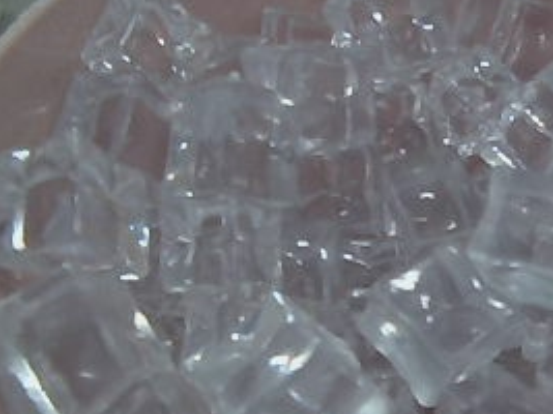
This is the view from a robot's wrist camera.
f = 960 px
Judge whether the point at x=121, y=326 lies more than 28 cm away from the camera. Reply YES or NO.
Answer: NO
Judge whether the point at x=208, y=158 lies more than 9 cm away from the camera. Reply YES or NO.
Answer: YES
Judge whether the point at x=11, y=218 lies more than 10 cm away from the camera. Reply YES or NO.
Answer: YES
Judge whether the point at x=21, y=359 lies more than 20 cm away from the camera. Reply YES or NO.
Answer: NO
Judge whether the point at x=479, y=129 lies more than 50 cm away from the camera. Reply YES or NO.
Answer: NO
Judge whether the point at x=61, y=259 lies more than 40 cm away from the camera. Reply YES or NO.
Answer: NO
